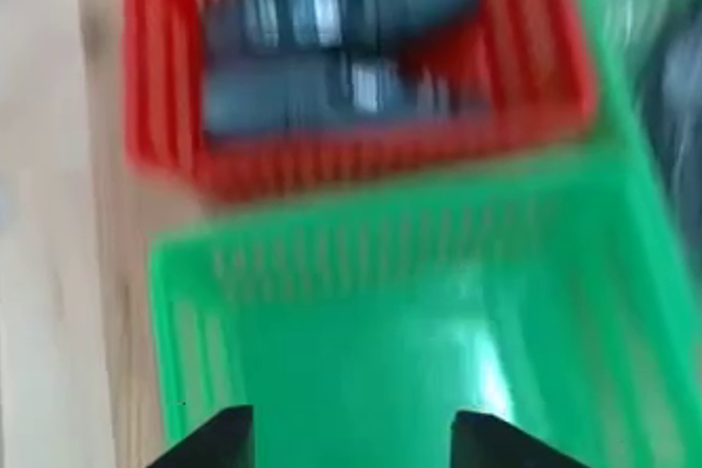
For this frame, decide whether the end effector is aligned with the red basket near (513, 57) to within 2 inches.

No.

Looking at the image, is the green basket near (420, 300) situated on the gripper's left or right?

right

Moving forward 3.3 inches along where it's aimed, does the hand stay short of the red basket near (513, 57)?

Yes.

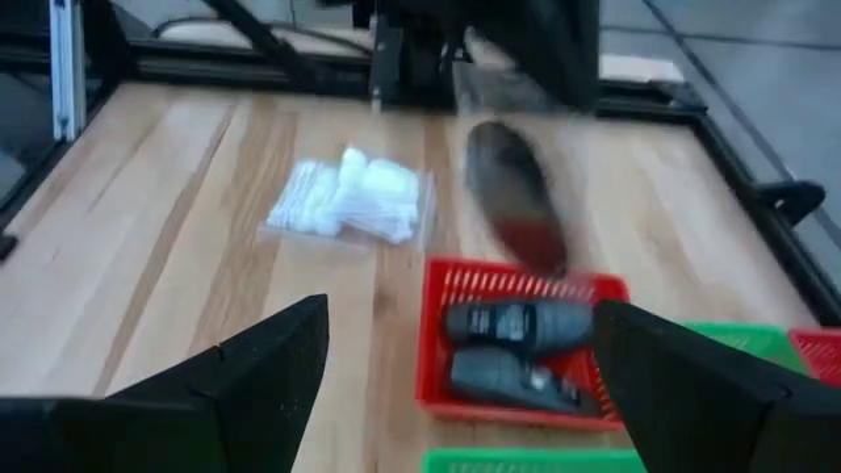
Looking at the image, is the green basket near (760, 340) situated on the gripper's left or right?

right

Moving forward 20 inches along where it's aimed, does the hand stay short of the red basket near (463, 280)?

No.

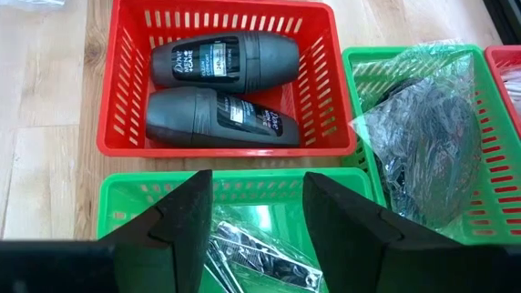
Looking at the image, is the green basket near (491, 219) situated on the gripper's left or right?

right

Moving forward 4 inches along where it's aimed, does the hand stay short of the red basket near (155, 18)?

Yes.

